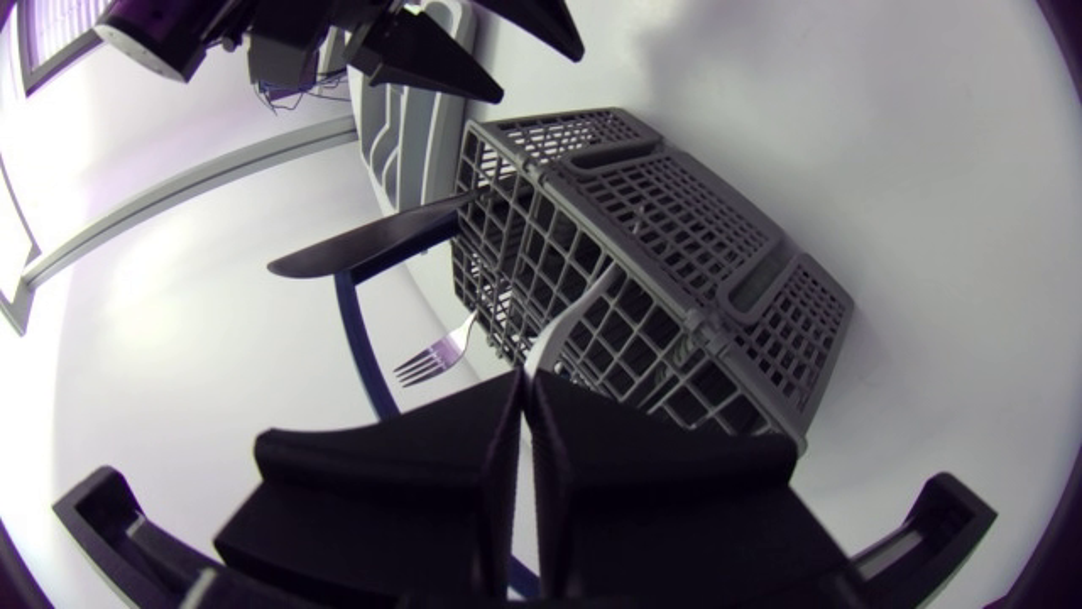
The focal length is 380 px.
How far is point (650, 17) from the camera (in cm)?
19.8
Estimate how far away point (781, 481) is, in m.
0.04
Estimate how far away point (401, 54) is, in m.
0.18
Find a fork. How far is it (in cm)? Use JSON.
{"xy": [442, 356], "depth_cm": 27.9}
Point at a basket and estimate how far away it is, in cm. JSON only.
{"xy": [704, 344], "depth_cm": 11.9}
